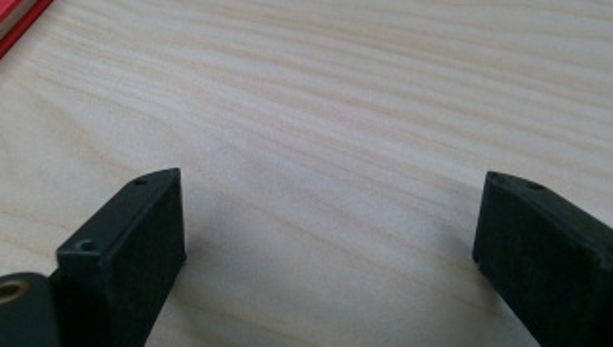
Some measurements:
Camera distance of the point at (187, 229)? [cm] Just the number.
11
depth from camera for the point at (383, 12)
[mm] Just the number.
148
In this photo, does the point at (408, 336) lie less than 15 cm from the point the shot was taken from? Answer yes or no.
yes
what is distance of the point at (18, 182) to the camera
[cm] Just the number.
11
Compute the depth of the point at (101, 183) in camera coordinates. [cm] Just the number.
11
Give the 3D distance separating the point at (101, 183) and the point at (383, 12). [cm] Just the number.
11
